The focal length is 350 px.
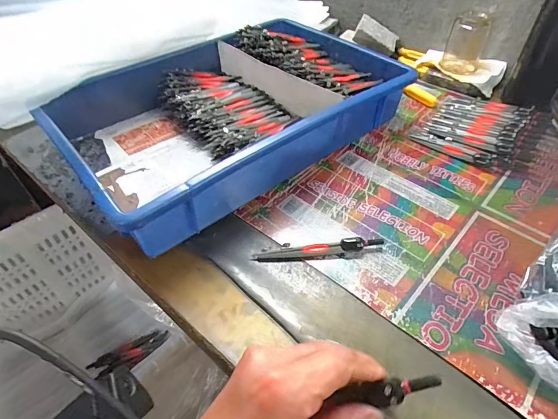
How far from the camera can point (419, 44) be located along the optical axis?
648mm

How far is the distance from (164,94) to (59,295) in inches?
16.94

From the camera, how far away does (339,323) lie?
30.5 cm

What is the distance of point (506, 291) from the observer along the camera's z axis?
0.326 meters

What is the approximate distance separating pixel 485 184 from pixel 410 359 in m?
0.253

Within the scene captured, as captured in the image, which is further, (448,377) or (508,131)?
(508,131)

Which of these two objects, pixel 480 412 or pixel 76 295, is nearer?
pixel 480 412

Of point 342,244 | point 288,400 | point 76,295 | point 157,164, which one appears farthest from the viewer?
point 76,295

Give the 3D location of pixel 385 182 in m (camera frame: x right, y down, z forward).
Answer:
(0.130, -0.032, 0.431)

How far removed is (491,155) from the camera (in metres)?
0.444

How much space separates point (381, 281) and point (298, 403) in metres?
0.191

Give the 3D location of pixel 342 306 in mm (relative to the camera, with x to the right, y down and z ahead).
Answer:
(57, 87, 318)

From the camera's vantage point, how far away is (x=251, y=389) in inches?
6.73

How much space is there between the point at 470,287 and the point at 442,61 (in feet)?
1.406

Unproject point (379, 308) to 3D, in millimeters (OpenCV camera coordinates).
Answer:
(90, 88, 315)

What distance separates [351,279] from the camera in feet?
1.106

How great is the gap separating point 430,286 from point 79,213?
0.383 meters

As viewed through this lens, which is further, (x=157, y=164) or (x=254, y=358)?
(x=157, y=164)

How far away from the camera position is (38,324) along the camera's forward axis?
63.7 centimetres

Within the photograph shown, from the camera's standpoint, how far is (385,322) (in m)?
0.306

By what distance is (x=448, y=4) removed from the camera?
1.926 feet

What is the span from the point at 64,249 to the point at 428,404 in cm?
59.5

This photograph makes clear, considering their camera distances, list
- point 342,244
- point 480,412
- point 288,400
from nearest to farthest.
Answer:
point 288,400
point 480,412
point 342,244
